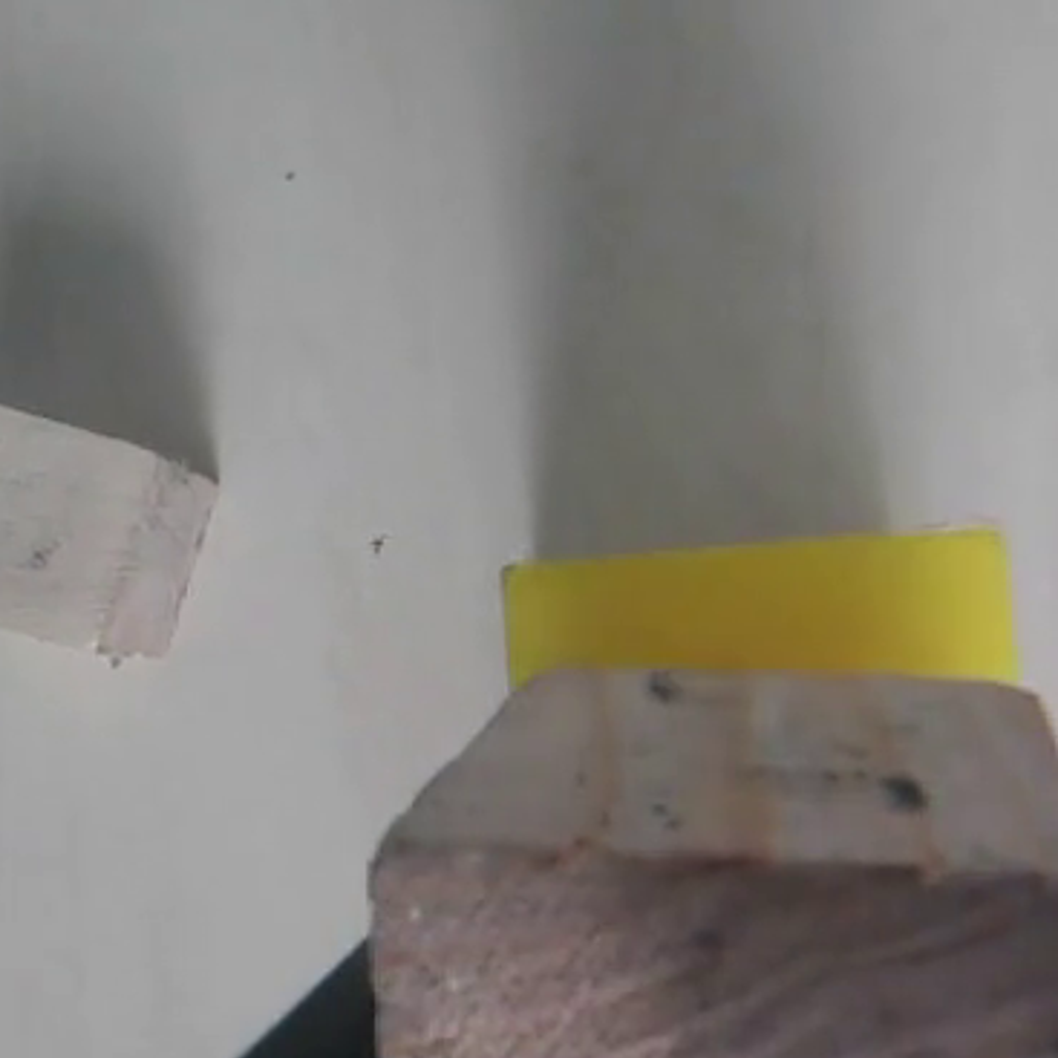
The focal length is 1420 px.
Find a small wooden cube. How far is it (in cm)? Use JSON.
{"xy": [53, 531], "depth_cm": 26.1}
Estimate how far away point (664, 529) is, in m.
0.311
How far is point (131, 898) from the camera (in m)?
0.298
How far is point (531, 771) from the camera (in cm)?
10.4
